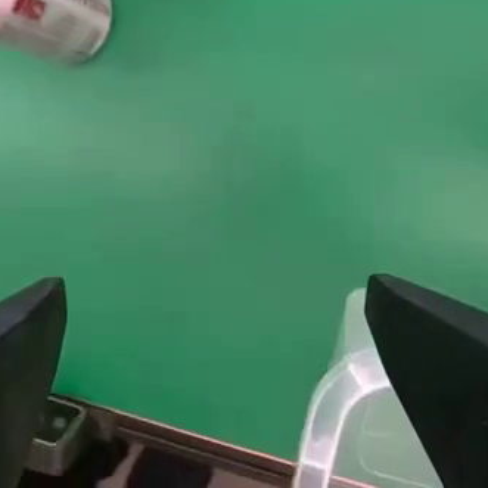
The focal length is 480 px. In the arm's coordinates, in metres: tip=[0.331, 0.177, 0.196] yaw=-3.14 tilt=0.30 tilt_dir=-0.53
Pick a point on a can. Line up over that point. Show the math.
Can: at (2, 0)
Going straight down, the gripper lands at: (286, 184)
Error right in the image ≈ -0.123 m
Error up in the image ≈ 0.094 m
Image right, in the arm's axes = (cos(yaw), sin(yaw)) = (cos(-3.14), sin(-3.14)) = (-1.000, -0.002)
Image up, in the arm's axes = (-sin(yaw), cos(yaw)) = (0.002, -1.000)
Move = error right * image right + error up * image up = -0.123 * (-1.000, -0.002) + 0.094 * (0.002, -1.000) = (0.123, -0.094) m
Goal = tip + move = (0.331, 0.177) + (0.123, -0.094) = (0.454, 0.083) m
Length of the move = sqrt(0.123^2 + (-0.094)^2) = 0.155 m
Lined up already (within 0.02 m)? 0.155 >= 0.02, so no
